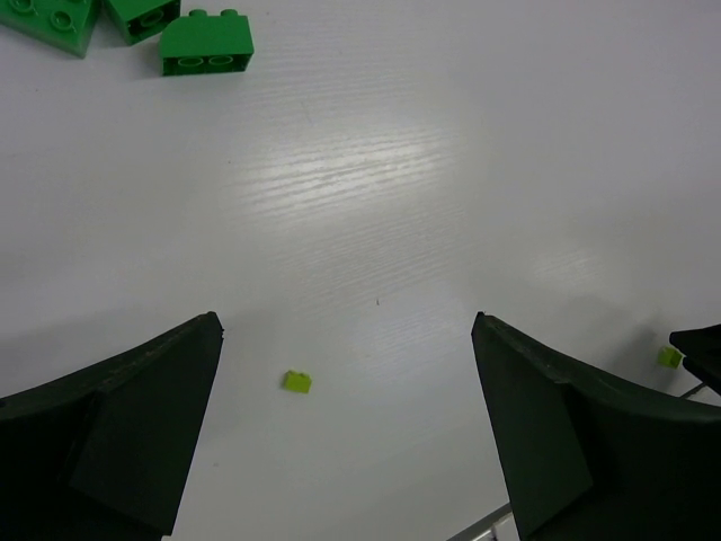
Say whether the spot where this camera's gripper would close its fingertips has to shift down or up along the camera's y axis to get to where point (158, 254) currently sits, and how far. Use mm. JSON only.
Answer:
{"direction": "up", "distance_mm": 28}

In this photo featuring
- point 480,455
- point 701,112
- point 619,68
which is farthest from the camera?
point 701,112

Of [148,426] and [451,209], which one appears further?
[451,209]

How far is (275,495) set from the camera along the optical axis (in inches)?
11.47

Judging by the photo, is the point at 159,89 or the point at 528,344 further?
the point at 159,89

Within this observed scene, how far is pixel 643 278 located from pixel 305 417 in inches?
13.54

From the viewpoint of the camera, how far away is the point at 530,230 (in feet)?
1.176

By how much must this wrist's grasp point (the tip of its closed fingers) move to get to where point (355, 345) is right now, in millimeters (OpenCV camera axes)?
(0, 33, 156)

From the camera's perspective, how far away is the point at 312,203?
0.933ft

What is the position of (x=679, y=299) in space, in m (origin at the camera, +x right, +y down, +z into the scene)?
(0.321, 0.029, 0.445)

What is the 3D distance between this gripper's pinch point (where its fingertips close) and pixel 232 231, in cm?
14.4

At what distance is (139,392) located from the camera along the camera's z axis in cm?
9.8

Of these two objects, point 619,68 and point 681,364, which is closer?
point 619,68

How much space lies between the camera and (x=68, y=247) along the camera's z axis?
9.17 inches

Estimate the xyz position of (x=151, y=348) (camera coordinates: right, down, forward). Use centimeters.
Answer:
(-5.4, 2.0, 11.2)

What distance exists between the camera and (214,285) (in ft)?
0.868

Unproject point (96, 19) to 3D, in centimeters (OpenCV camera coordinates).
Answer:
(-14.0, -13.1, 22.7)

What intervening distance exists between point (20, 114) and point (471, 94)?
0.278 m

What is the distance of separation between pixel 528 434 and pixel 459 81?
281 millimetres

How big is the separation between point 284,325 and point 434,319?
113mm

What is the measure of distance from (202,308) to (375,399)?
0.136 metres

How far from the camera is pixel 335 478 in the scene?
0.308 meters

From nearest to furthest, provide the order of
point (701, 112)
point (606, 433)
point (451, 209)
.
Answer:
point (606, 433) < point (451, 209) < point (701, 112)

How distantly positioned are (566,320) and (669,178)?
0.183m

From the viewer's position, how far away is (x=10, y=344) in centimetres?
22.6

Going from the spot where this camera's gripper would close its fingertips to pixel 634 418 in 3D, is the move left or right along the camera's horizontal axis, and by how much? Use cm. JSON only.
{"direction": "right", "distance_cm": 4.5}

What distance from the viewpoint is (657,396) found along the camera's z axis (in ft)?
0.258
